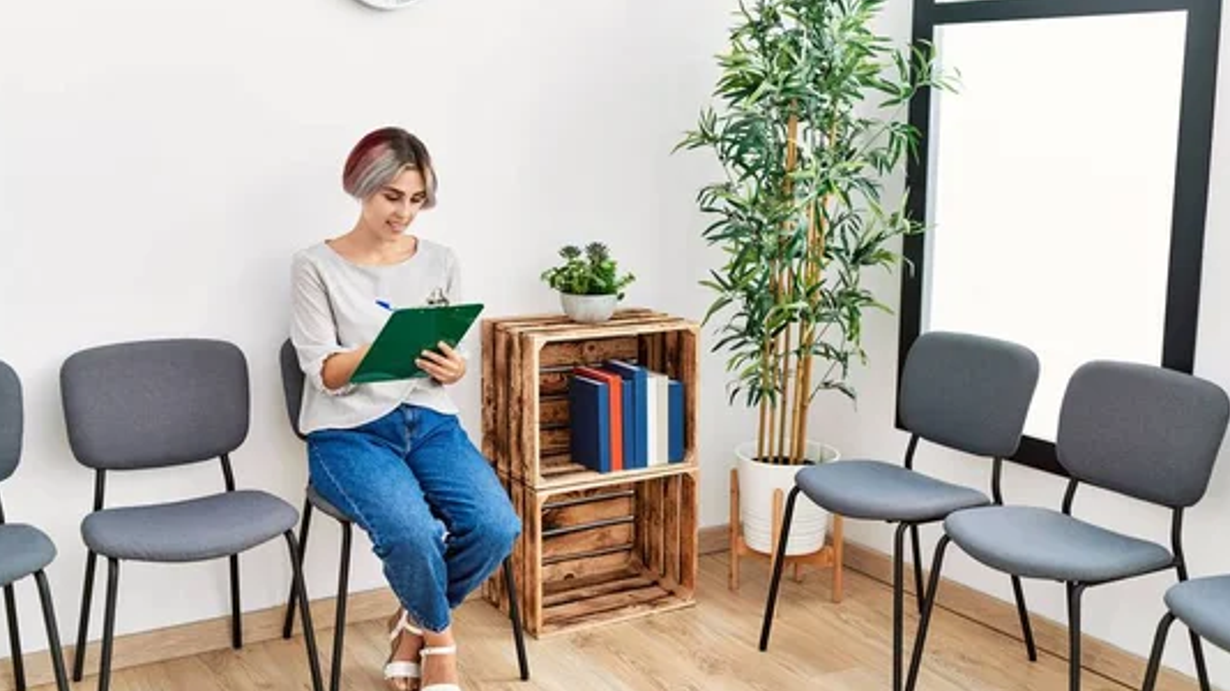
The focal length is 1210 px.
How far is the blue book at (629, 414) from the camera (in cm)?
340.6
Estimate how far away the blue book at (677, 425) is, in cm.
348.2
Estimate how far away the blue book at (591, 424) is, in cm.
338.9
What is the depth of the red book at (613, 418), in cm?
337.9
